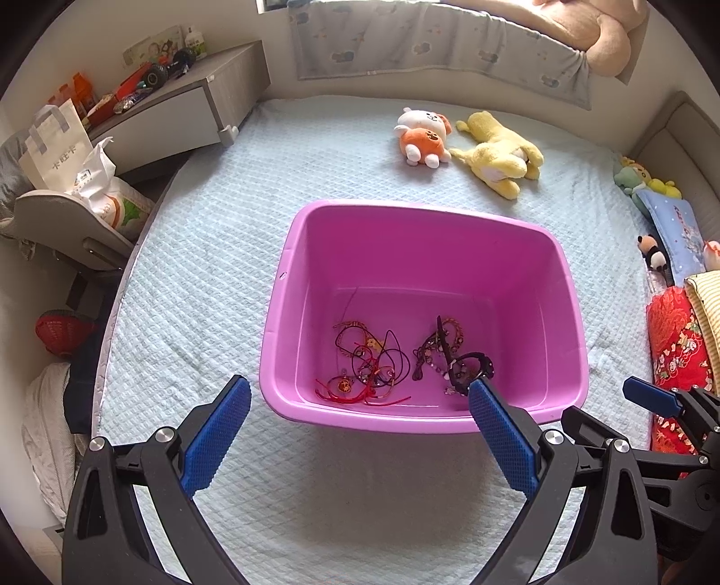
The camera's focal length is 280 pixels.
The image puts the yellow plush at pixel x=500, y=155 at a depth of 52 cm.
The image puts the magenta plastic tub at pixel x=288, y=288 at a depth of 28 cm.
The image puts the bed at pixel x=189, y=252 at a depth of 51 cm.
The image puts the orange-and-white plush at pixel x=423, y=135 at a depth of 55 cm.
